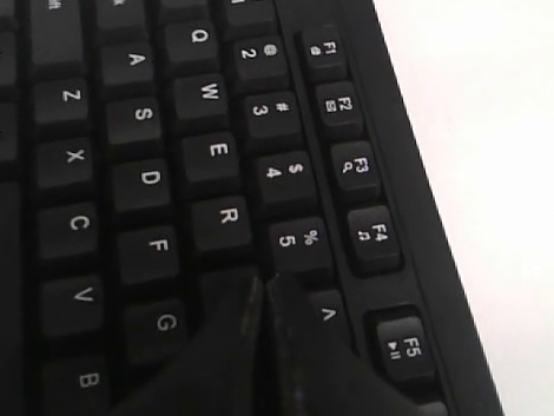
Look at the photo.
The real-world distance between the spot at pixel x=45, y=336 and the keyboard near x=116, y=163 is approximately 0.047 meters.
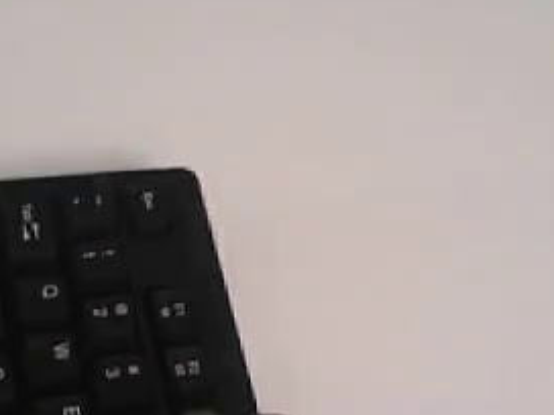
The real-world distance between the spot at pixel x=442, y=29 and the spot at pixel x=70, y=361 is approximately 0.226 meters.
